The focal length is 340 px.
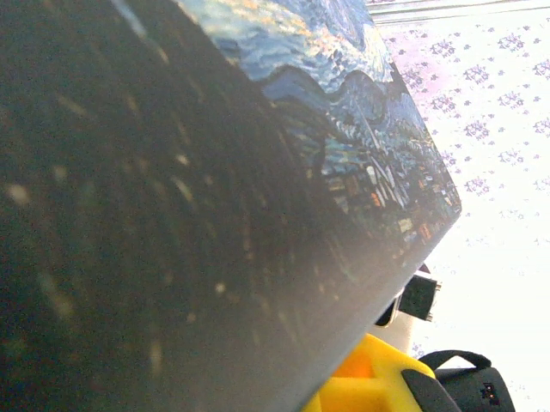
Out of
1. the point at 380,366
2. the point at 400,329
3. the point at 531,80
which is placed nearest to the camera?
the point at 380,366

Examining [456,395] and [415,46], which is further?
[415,46]

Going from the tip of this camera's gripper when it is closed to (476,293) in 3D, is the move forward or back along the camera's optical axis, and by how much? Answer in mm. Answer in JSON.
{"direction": "forward", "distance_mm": 604}

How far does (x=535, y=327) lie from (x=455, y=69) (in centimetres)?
55.5

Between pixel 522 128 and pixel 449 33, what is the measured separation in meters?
0.248

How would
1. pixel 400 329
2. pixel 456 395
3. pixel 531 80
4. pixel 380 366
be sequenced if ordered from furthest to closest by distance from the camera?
pixel 531 80 > pixel 456 395 > pixel 400 329 > pixel 380 366

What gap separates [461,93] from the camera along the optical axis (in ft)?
2.299

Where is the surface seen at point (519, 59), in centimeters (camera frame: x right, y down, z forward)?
(49.1, -30.0, 68.1)

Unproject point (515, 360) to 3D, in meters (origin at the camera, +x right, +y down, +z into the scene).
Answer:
(0.485, 0.316, 0.685)

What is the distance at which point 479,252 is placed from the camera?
696 millimetres

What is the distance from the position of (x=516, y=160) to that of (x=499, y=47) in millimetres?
236

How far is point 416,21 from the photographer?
0.703 metres

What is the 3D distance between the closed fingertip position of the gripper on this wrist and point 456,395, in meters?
0.196

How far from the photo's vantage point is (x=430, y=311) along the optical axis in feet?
0.611

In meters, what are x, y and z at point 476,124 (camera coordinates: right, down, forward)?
(0.411, -0.170, 0.696)

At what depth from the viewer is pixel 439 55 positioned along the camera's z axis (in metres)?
0.707

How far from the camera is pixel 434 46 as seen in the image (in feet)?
2.323

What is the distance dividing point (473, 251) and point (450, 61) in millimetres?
403

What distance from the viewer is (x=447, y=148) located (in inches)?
27.82

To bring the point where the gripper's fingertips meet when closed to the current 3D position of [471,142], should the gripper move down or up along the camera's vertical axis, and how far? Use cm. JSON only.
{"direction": "up", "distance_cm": 16.8}

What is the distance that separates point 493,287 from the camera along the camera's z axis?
691mm

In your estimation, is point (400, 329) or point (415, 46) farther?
point (415, 46)

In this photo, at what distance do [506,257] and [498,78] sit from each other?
1.217ft

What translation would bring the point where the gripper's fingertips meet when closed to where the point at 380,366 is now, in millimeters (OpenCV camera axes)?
(18, -5, -30)

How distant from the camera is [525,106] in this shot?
680 mm

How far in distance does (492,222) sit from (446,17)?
439mm
